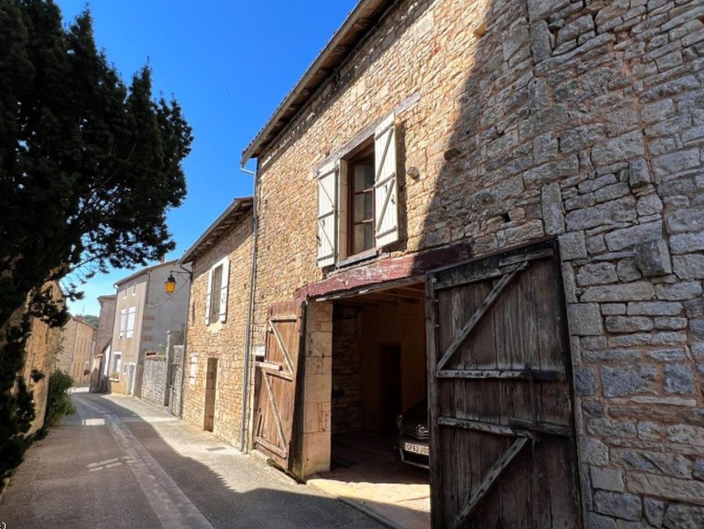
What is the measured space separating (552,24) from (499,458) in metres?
3.33

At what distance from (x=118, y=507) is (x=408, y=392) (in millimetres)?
5127

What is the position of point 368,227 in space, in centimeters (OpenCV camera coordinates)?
(22, -50, 563)

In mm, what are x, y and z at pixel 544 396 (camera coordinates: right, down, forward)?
(1326, 911, 2915)

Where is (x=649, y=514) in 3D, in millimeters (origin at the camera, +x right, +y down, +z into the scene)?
(1690, 1418, 2415)

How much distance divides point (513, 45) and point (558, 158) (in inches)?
45.9

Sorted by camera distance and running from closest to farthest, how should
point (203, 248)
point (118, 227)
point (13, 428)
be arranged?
point (13, 428) < point (118, 227) < point (203, 248)

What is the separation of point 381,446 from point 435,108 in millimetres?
6097

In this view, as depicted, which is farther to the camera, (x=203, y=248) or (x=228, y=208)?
(x=203, y=248)

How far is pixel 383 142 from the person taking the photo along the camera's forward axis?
4.90 meters

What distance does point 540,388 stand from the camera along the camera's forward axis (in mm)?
2950

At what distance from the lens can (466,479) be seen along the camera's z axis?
3.39m

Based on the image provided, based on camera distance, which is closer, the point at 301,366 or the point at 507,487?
the point at 507,487

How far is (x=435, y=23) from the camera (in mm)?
4521

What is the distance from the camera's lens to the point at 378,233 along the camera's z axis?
4801mm

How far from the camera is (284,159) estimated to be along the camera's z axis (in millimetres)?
7773

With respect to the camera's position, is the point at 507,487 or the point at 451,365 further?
the point at 451,365

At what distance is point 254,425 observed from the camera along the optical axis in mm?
7471

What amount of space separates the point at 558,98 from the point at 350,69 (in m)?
3.53

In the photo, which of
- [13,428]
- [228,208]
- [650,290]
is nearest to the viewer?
[650,290]

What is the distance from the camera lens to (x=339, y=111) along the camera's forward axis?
6.12 metres

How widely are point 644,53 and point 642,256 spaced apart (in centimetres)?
136

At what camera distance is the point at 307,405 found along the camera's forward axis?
598cm
